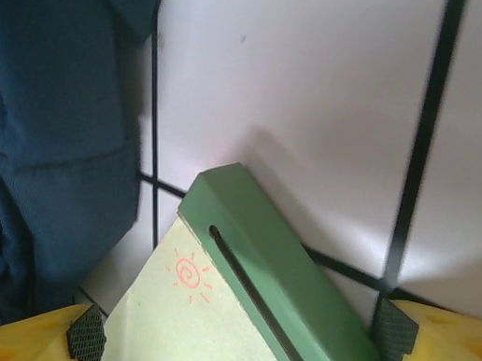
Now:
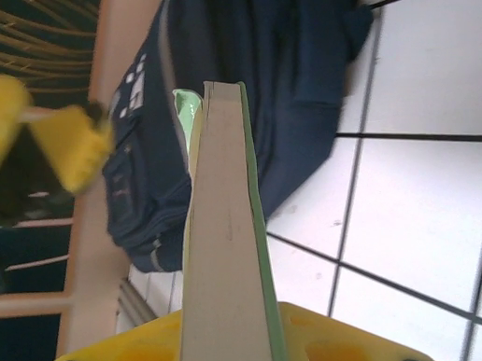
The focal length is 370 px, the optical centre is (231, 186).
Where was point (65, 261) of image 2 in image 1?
out of view
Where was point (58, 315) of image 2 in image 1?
out of view
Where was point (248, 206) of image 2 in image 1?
moved
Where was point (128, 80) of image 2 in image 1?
out of view
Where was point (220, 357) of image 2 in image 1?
moved
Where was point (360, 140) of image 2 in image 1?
[154, 186]
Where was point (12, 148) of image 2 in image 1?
out of view
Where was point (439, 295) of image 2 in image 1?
out of view
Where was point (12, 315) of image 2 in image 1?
out of view
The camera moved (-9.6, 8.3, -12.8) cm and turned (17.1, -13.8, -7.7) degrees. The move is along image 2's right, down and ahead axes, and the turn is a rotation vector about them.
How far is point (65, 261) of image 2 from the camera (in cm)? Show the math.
Match in image 1: out of view, so can't triangulate
Depth ≈ 71.6 cm
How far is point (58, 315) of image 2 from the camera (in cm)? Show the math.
Match in image 1: out of view, so can't triangulate
Depth ≈ 72.5 cm
